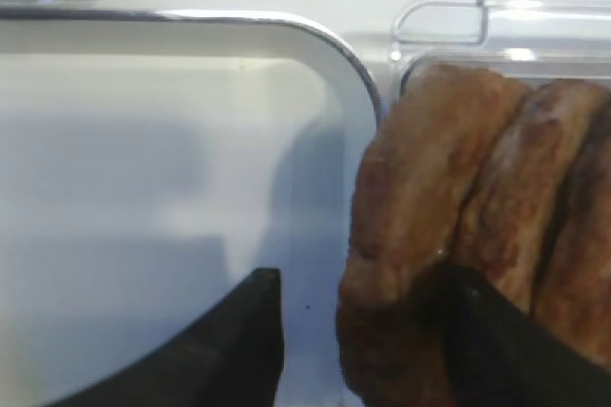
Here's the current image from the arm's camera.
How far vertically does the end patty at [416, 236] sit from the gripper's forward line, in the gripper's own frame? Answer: Up: 19 mm.
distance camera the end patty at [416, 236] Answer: Approximately 114 mm.
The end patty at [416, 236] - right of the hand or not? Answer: Yes.
